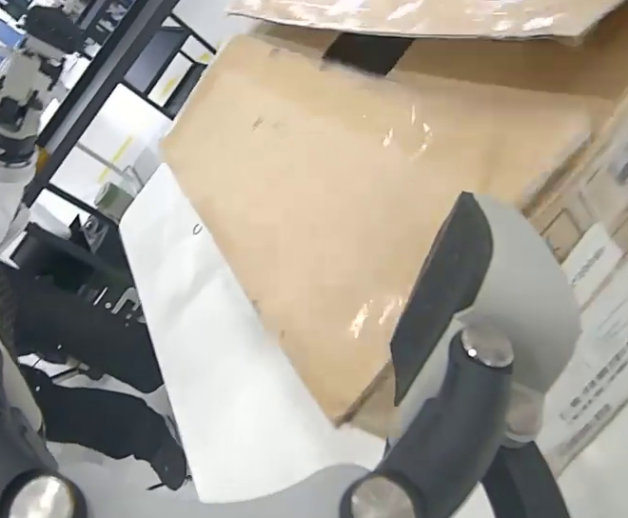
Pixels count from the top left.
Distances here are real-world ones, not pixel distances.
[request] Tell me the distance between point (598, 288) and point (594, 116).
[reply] about 6.8 cm
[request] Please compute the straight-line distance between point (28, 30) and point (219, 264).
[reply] about 32.6 cm
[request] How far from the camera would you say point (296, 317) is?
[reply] about 18.5 cm
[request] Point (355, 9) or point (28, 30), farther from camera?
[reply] point (28, 30)
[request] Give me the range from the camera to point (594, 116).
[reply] about 14.9 cm
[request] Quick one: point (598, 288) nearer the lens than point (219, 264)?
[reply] yes
